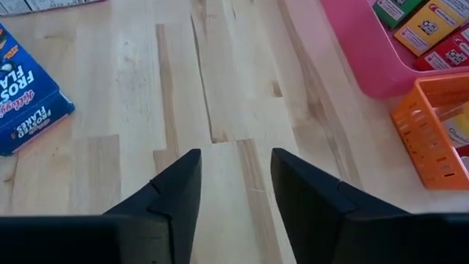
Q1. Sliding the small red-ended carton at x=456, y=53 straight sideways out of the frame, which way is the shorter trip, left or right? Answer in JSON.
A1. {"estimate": "right"}

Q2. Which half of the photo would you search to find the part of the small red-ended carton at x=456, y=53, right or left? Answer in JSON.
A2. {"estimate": "right"}

